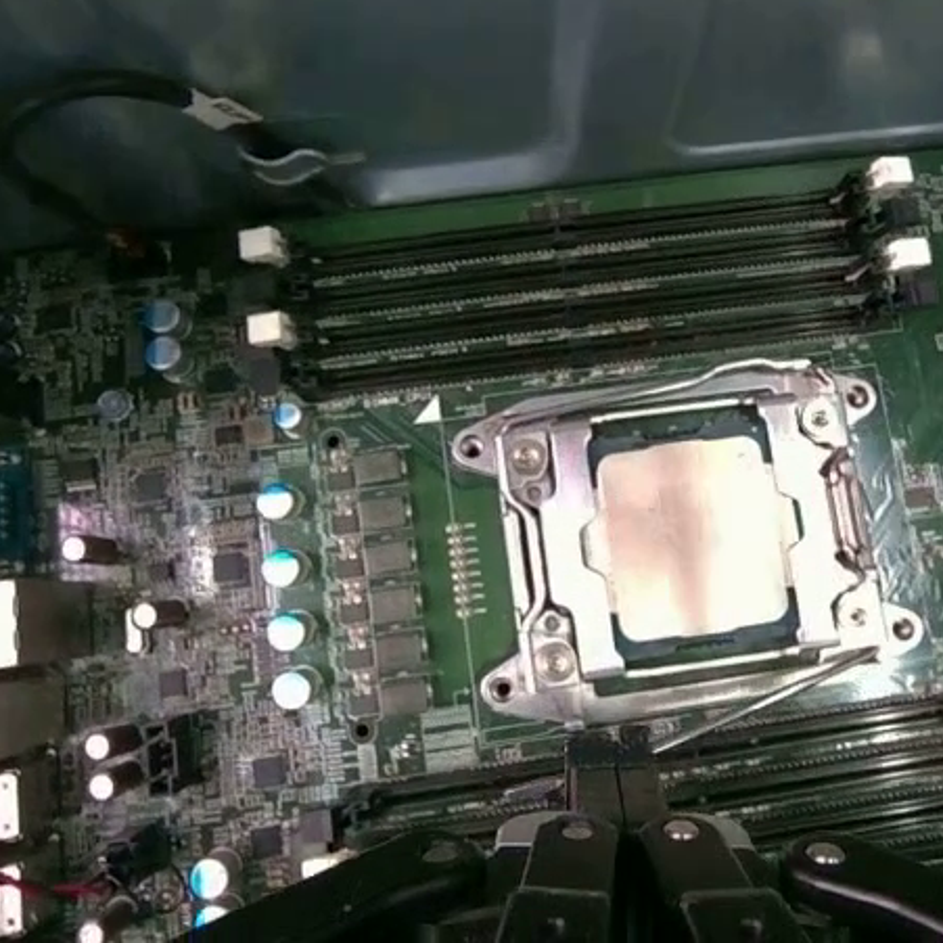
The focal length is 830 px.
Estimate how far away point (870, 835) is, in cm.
18.1
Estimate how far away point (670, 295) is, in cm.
20.1
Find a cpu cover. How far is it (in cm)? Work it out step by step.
Location: (548, 550)
Edges: (510, 574), (862, 509)
Apparent size = √((862 - 510)² + (574 - 509)²) = 358 px
Actual size ≈ 8.3 cm
Depth = focal length · actual size / apparent size = 830 · 8.3 / 358 = 19.2 cm
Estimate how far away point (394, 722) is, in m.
0.185
